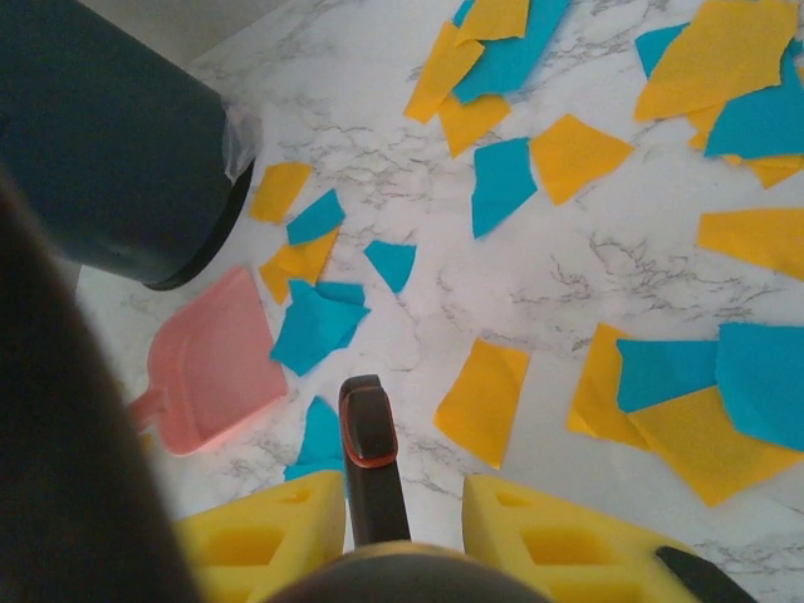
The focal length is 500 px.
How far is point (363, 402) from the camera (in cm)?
15.9
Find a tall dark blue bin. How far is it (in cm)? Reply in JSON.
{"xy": [113, 135], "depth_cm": 40.0}
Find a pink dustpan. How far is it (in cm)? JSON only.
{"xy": [214, 376], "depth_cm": 45.3}
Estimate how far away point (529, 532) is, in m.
0.07
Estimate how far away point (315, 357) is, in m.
0.38
